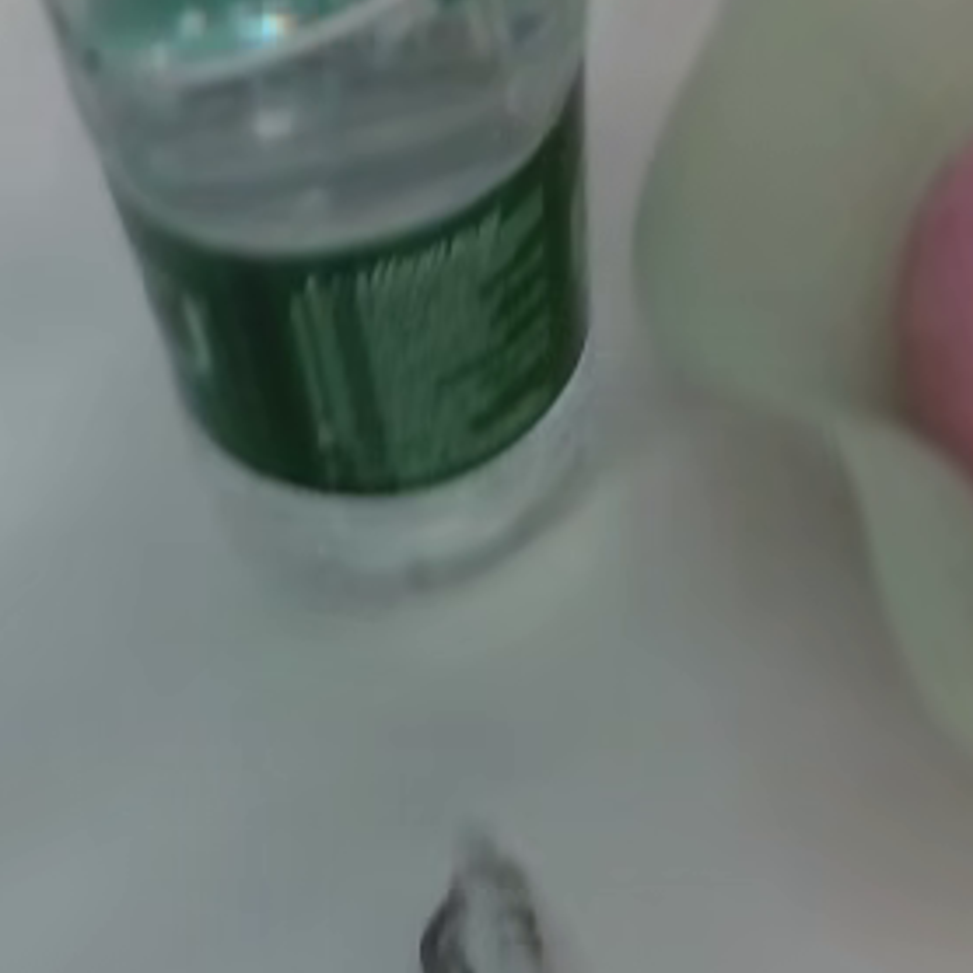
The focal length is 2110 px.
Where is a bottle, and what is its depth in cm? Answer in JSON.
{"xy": [316, 19], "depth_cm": 21.2}
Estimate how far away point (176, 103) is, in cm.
22.4
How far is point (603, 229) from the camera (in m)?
0.33
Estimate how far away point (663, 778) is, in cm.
29.0
